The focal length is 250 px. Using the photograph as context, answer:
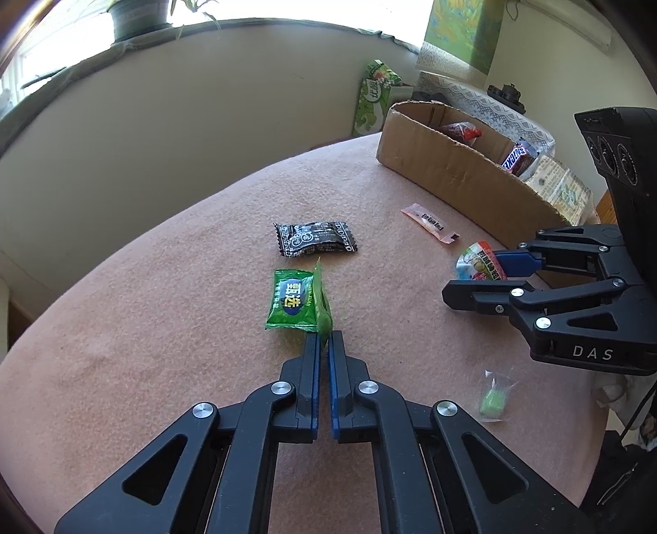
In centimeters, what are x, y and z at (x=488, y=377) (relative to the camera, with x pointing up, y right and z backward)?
(-6.2, 9.7, -11.6)

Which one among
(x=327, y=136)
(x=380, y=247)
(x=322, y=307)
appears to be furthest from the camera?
(x=327, y=136)

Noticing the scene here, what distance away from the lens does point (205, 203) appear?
0.606 feet

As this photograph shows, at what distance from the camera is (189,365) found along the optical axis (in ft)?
0.361

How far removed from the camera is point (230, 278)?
0.144 meters

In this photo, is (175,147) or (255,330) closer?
(255,330)

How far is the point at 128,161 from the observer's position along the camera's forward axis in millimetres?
362

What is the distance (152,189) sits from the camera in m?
0.452

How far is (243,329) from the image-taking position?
0.415 feet

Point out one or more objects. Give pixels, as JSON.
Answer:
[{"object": "lace-covered cabinet", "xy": [472, 96]}, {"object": "potted plant", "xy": [136, 18]}]

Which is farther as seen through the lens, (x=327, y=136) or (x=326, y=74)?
(x=327, y=136)

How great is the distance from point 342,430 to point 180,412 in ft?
0.274

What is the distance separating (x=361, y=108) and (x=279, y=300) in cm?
89.8

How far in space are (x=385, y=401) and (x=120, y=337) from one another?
0.145 metres

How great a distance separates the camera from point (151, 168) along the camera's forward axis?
41.8cm

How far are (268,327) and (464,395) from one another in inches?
4.47

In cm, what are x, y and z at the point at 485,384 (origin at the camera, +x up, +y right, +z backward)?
(-6.5, 9.4, -11.4)

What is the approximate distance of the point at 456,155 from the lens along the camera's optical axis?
168mm
